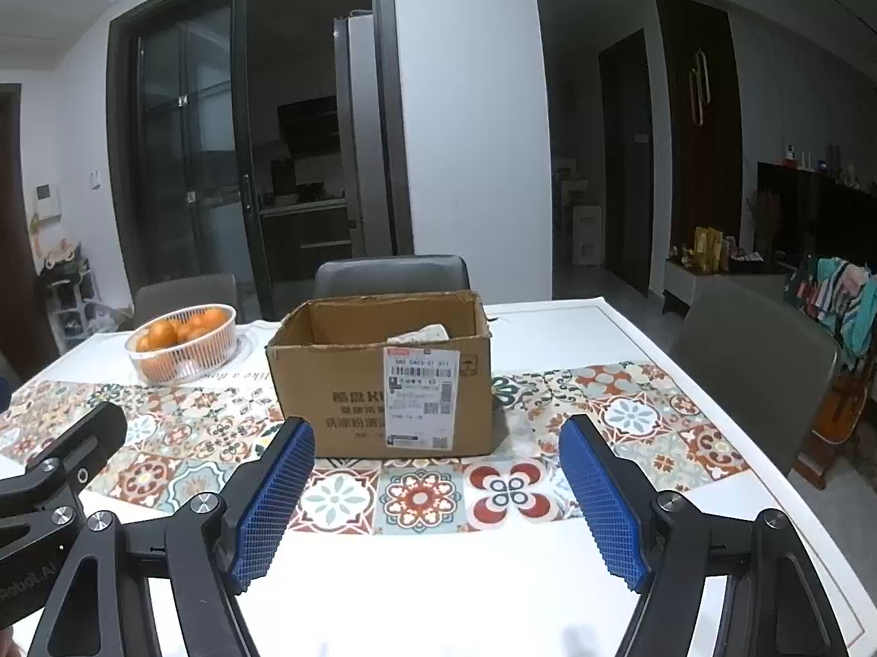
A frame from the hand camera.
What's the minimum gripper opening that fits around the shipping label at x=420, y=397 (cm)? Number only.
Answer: 7.3
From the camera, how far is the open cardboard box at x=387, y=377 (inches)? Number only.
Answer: 15.3
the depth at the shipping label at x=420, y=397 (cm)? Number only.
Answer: 39.6
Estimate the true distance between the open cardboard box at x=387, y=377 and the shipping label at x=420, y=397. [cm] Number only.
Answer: 3.9
